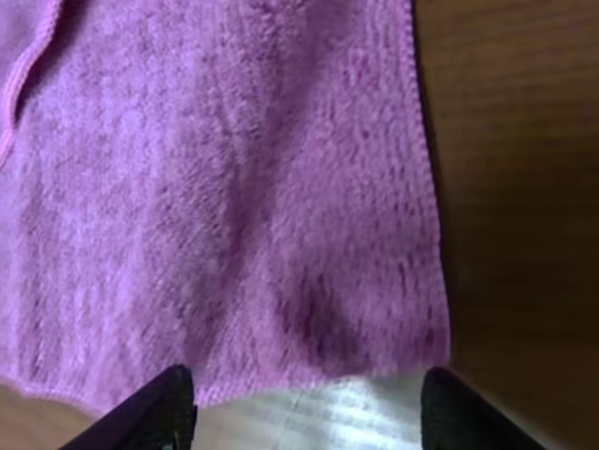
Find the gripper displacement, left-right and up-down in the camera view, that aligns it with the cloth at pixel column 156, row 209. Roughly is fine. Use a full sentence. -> 2 inches to the left and 1 inch up should do it.
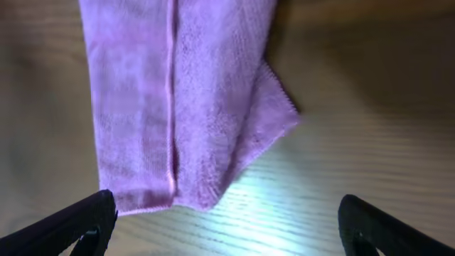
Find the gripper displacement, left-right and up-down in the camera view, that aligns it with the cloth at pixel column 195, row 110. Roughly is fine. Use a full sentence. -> 1 inch to the left and 0 inches up should do it.
